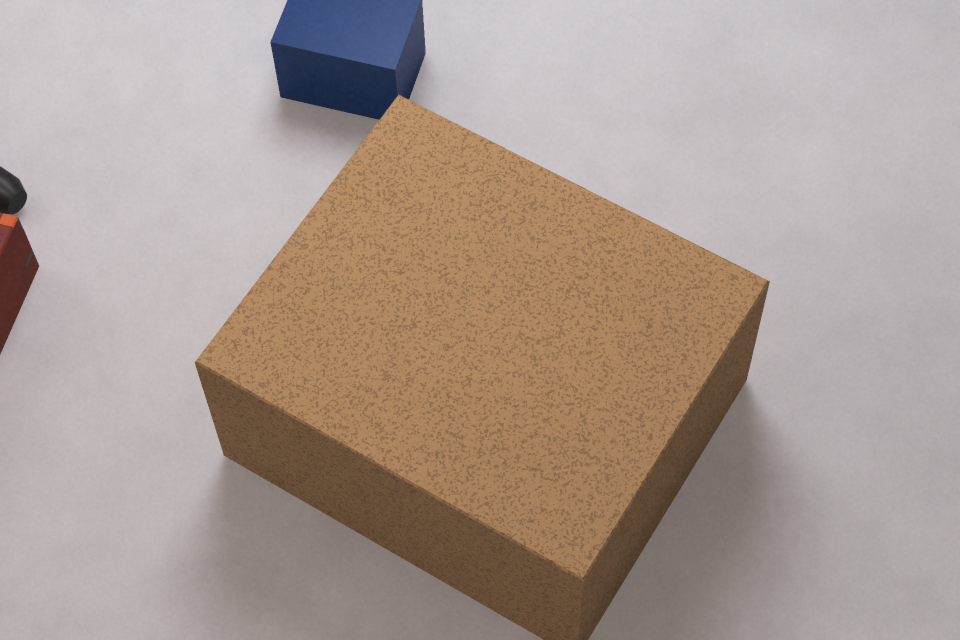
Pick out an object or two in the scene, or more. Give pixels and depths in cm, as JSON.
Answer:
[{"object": "box", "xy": [483, 369], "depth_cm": 75.2}]

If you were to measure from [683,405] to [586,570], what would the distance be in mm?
77

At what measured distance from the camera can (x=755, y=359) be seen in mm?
852

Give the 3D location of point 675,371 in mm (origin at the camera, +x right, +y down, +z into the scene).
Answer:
(75, 20, 751)

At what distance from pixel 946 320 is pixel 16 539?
1.350 feet

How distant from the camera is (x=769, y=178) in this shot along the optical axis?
896 mm

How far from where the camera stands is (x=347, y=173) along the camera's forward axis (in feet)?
2.611

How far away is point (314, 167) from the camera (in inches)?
35.53

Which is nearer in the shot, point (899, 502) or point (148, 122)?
point (899, 502)

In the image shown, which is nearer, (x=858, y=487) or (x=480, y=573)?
(x=480, y=573)

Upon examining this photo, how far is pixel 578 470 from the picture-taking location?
0.732 meters

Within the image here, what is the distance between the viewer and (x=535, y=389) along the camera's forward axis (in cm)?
74.8

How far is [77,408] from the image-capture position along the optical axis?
0.845 meters

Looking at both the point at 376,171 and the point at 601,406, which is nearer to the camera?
the point at 601,406

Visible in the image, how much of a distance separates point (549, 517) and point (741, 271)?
0.130m

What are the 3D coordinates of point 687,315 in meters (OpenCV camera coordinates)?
(0.081, -0.002, 0.762)

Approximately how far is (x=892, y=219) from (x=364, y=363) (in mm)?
273

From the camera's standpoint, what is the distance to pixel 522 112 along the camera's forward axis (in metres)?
0.915
